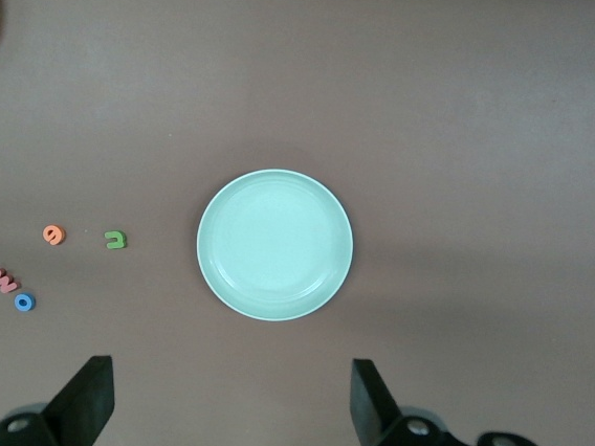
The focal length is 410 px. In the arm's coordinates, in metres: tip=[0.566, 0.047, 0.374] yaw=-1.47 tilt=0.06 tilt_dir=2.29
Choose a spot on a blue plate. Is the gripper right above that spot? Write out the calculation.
Blue plate: at (274, 235)
Spot straight below the gripper: (265, 223)
Offset right in the image ≈ 0.012 m
Offset up in the image ≈ -0.015 m
Image right, in the arm's axes = (cos(yaw), sin(yaw)) = (cos(-1.47), sin(-1.47)) = (0.101, -0.995)
Image up, in the arm's axes = (-sin(yaw), cos(yaw)) = (0.995, 0.101)
Move = offset right × image right + offset up × image up = 0.012 × (0.101, -0.995) + (-0.015) × (0.995, 0.101) = (-0.014, -0.013) m
Goal = tip + move = (0.566, 0.047) + (-0.014, -0.013) = (0.552, 0.034) m
Distance to move = √((-0.014)² + (-0.013)²) = 0.019 m
Lined up (within 0.02 m)? 0.019 < 0.02, so yes
